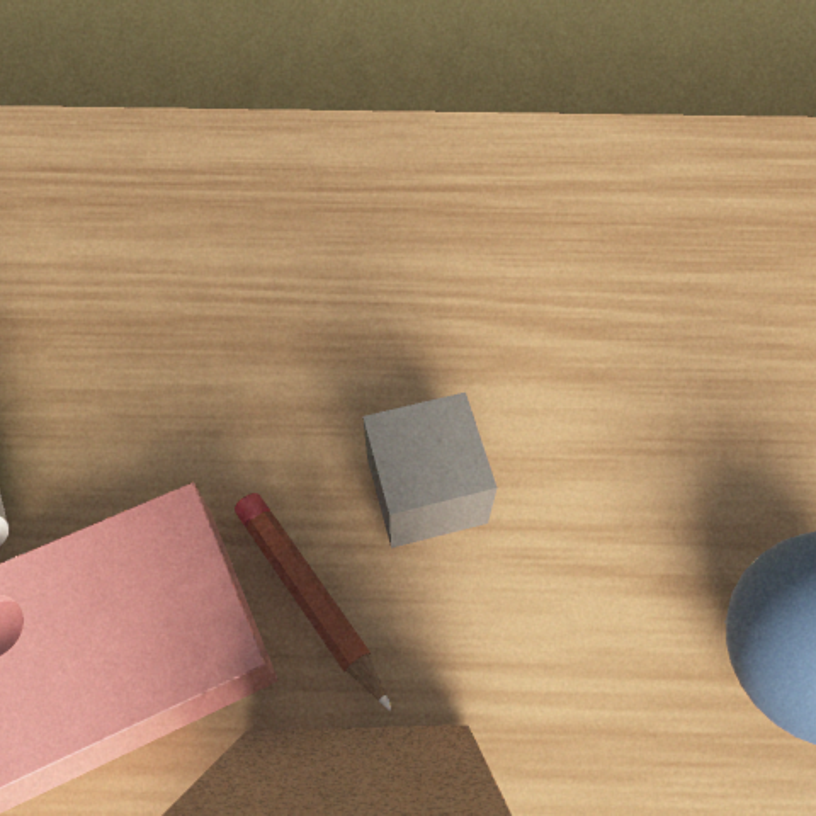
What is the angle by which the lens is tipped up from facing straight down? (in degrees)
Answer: 26
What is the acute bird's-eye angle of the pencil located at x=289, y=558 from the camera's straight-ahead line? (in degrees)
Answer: 37
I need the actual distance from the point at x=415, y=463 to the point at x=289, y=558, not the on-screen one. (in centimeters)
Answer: 5.7
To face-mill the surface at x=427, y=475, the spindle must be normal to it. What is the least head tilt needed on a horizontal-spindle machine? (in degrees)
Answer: 90
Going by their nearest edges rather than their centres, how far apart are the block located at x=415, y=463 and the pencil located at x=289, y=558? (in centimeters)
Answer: 2.8
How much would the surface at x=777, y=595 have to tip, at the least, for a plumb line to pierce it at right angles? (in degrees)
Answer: 52
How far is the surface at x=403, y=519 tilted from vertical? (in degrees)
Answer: 1
